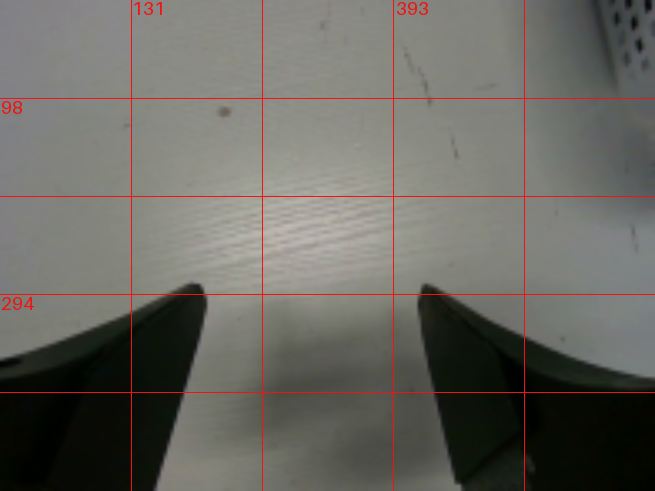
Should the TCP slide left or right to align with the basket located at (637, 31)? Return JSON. {"result": "right"}
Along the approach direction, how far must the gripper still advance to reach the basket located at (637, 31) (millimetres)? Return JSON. {"result_mm": 113}
